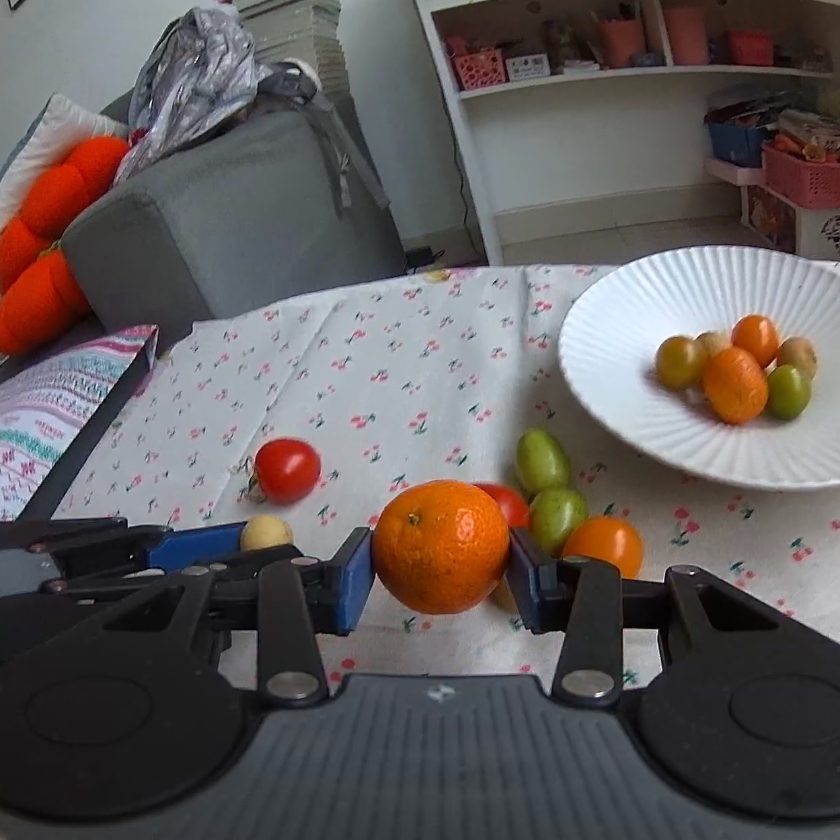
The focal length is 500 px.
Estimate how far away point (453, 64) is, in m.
0.87
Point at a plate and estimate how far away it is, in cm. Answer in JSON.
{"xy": [617, 316], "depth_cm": 27.9}
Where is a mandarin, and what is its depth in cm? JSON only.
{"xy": [441, 545], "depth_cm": 12.1}
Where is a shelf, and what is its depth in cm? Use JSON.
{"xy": [645, 71], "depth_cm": 81.0}
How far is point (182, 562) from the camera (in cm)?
19.3
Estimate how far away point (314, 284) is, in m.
0.74
